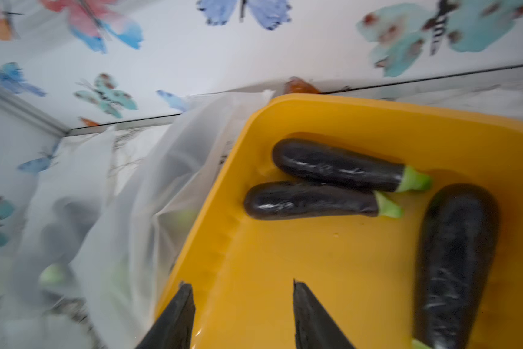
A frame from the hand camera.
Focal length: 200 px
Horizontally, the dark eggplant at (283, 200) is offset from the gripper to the right.
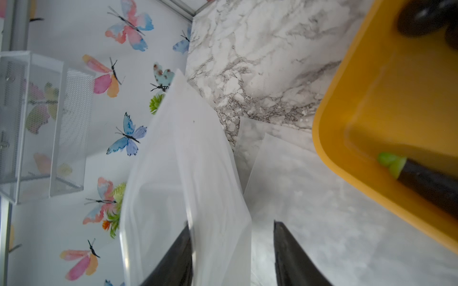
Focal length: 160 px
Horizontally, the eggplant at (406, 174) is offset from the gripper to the right.
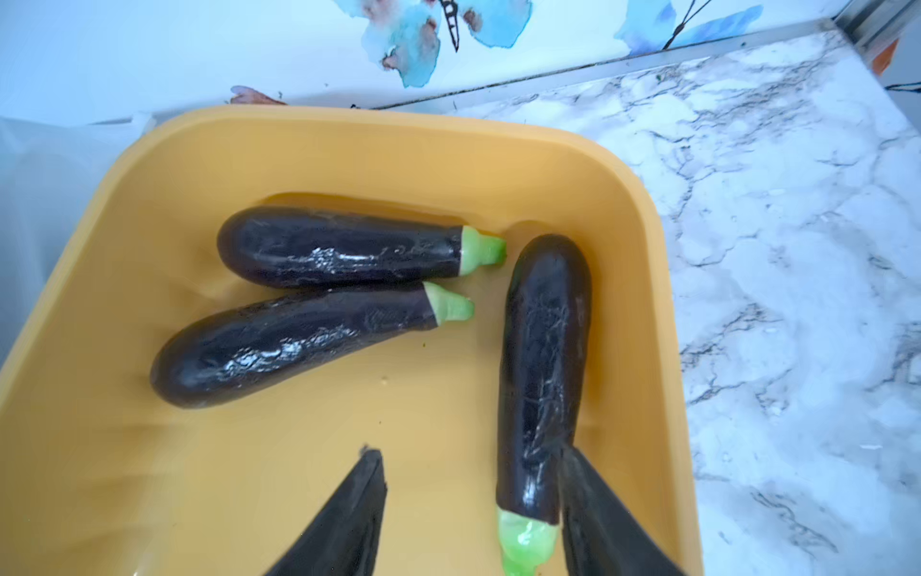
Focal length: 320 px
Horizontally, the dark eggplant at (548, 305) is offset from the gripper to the right.
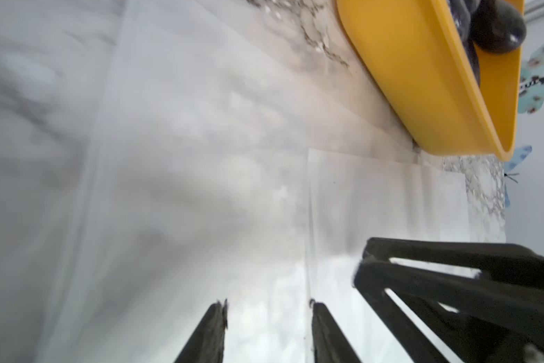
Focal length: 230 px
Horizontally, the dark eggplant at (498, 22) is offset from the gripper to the right.
